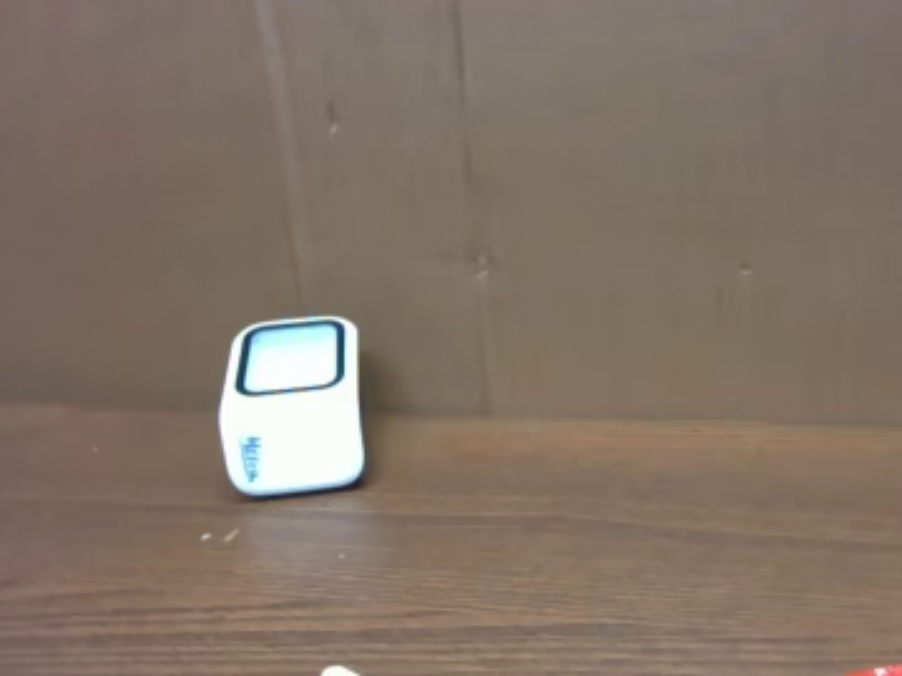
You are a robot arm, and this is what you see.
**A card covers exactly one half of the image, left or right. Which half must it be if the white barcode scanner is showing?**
right

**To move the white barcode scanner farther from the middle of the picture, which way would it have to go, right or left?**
left

